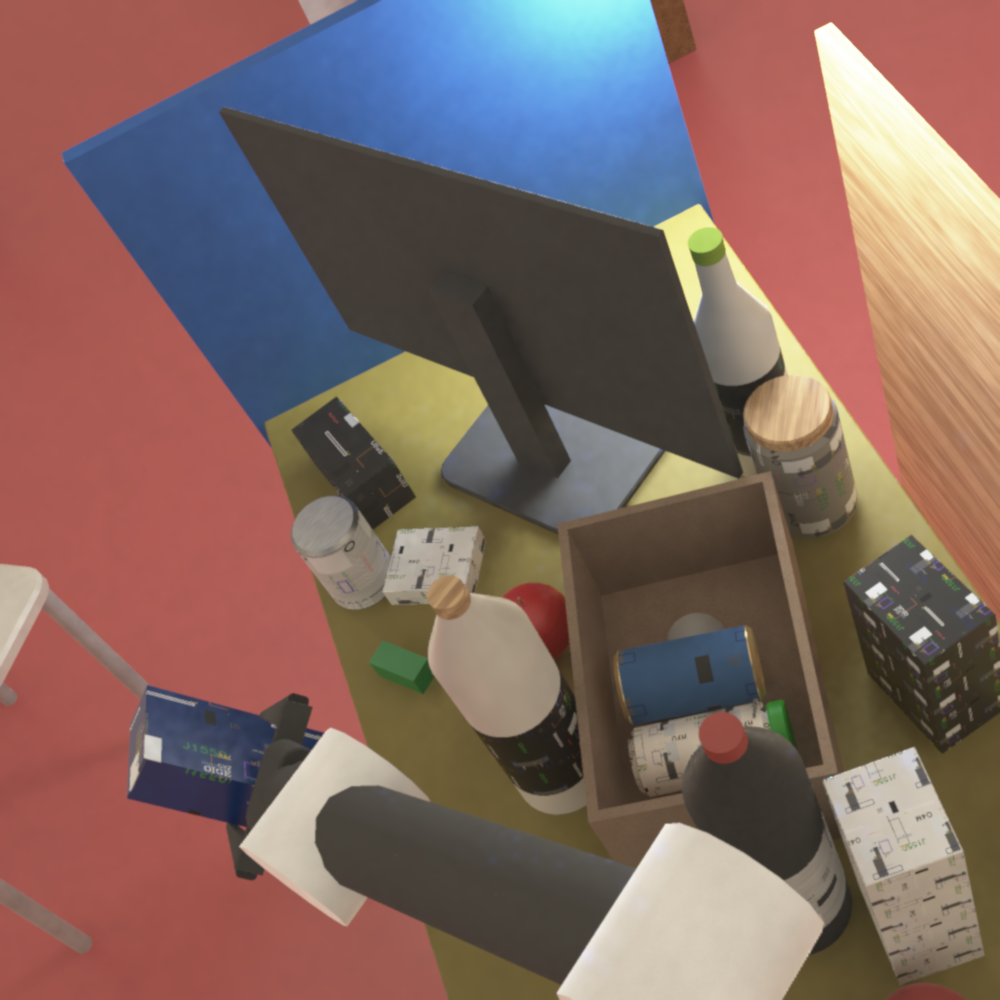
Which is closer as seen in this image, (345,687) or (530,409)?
(530,409)

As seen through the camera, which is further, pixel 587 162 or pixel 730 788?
pixel 587 162

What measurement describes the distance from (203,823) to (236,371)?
0.973 meters

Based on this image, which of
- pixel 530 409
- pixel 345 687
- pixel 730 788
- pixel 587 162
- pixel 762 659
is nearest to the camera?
pixel 730 788

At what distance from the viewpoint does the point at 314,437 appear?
1.610 metres

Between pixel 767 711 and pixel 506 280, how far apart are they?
0.440m

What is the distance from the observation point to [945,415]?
6.114 ft

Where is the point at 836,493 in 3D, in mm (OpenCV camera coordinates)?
(310, -6, 1362)

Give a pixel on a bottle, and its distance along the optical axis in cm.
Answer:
[508,692], 116.2 cm

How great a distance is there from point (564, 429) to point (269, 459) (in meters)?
1.322

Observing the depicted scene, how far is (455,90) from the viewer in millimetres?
1514

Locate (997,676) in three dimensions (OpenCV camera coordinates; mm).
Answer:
(405, 144, 1205)

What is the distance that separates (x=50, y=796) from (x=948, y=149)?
5.912ft

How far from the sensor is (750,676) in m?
1.251

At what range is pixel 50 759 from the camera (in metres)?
2.549

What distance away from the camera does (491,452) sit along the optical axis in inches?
62.72

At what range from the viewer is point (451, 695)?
117.9 cm

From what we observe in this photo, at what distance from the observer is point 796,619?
4.031ft
